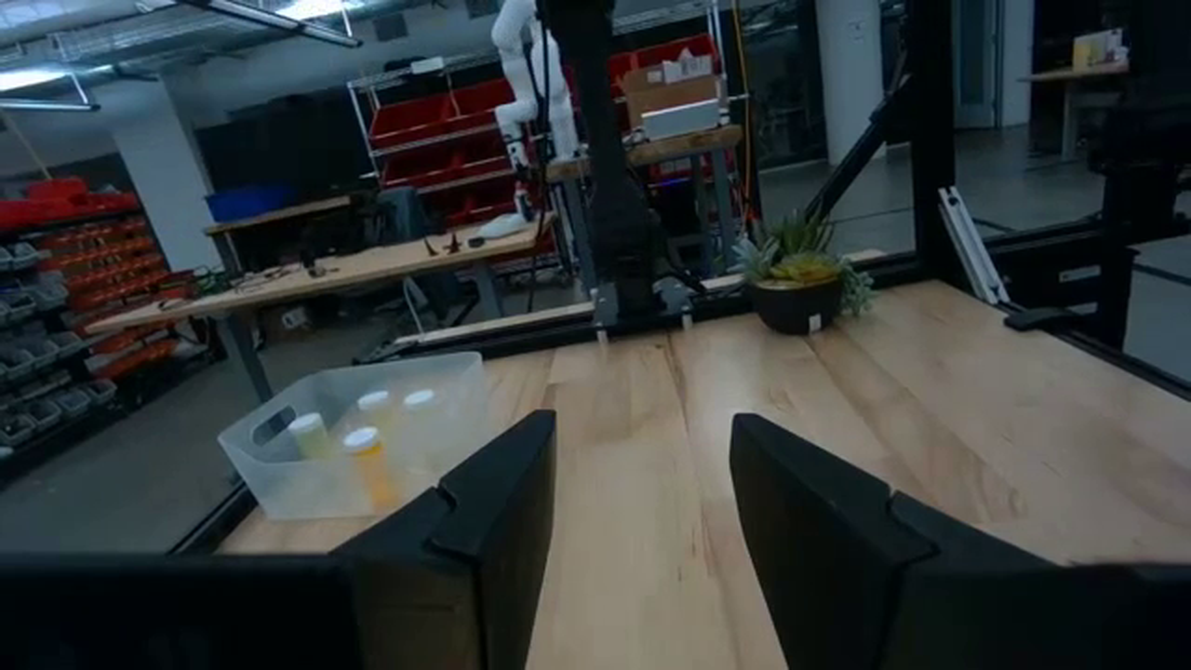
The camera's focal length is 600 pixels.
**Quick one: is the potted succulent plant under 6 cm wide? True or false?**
false

